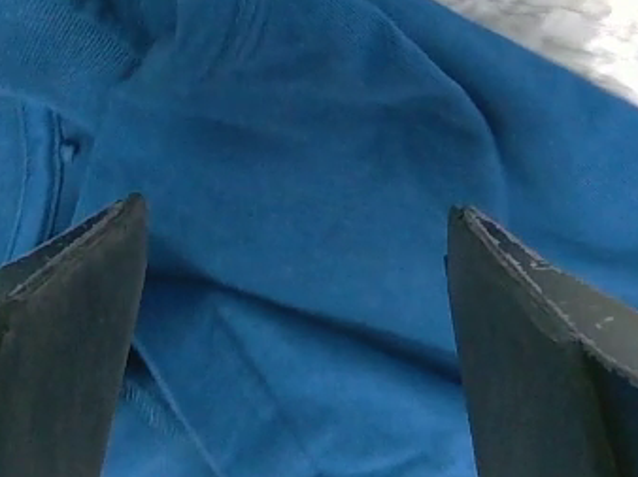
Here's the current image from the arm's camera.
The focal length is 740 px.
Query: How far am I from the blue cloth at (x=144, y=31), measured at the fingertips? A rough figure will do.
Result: Looks like 5cm.
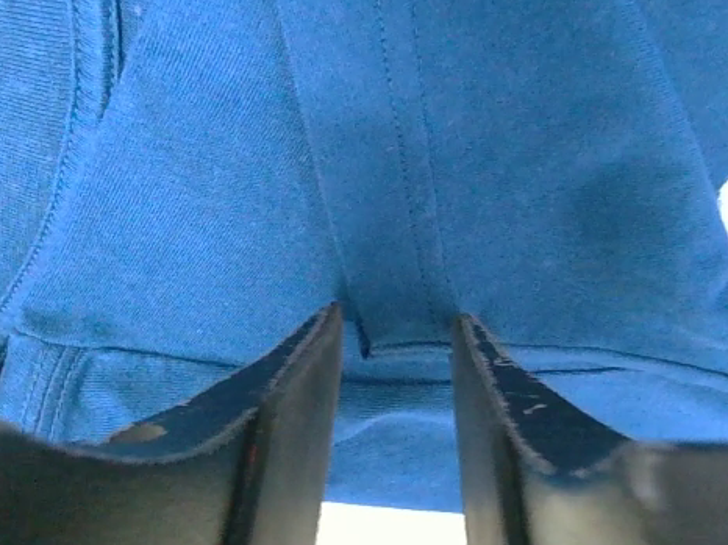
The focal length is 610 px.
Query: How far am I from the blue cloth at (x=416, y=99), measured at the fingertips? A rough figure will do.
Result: Looks like 5cm.
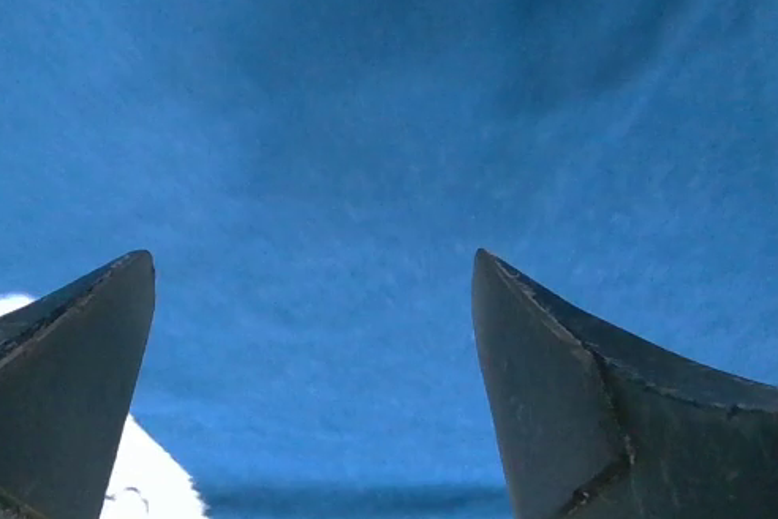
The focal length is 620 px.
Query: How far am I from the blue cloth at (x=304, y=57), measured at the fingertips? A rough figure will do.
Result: Looks like 6cm.
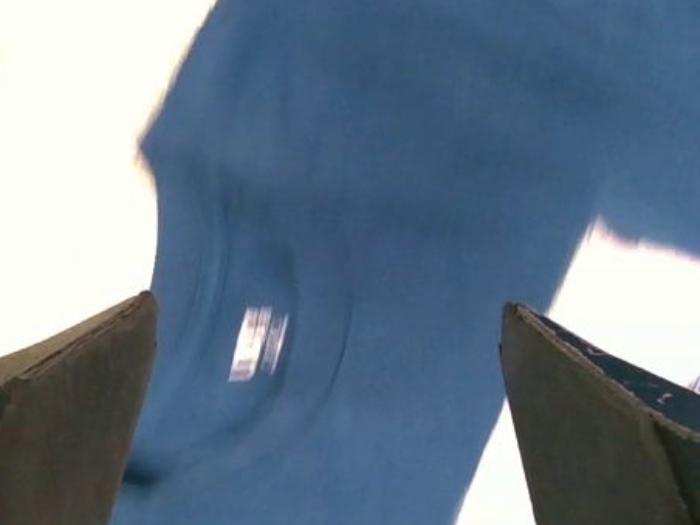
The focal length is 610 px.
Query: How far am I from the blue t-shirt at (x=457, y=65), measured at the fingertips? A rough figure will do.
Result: Looks like 12cm.
